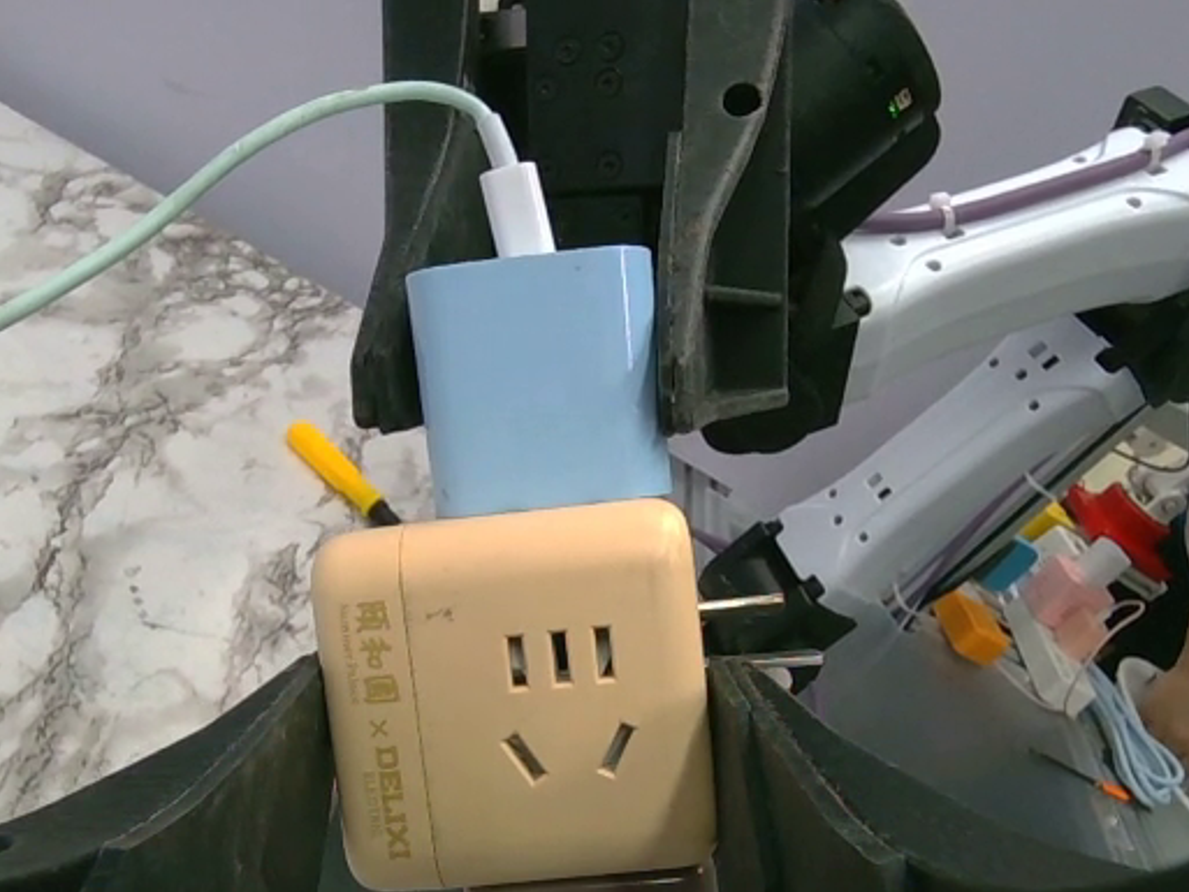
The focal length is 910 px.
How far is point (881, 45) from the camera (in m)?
0.26
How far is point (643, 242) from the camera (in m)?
0.21
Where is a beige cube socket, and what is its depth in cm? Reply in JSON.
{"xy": [511, 659], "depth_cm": 13.3}
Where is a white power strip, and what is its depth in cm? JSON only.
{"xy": [1058, 675], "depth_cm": 94.1}
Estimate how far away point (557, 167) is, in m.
0.21
